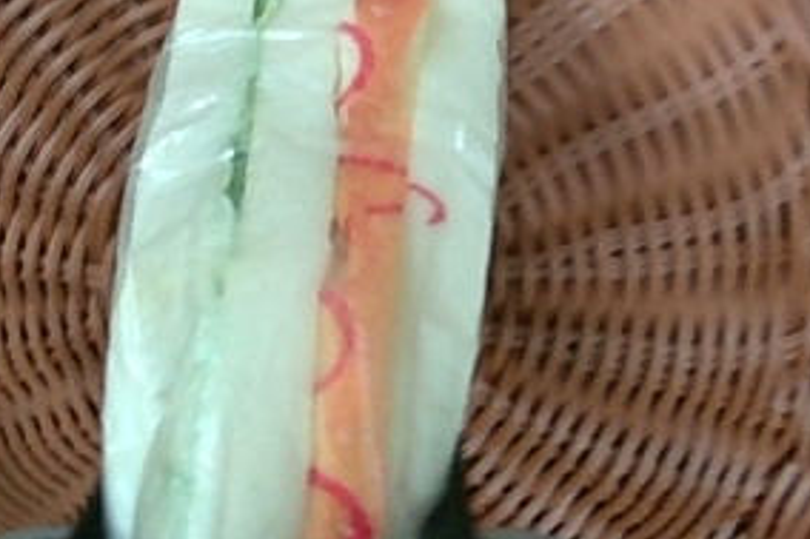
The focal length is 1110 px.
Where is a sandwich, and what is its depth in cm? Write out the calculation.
Location: (312, 309)
Opposite edges: (114, 277), (480, 318)
Apparent size = sqrt((480 - 114)^2 + (318 - 277)^2) = 368 px
Real size: about 5.0 cm
Distance from the camera = focal length * real size / apparent size = 1110 * 5.0 / 368 = 15.1 cm
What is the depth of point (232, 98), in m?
0.162
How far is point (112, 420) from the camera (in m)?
0.143
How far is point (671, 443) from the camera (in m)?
0.230
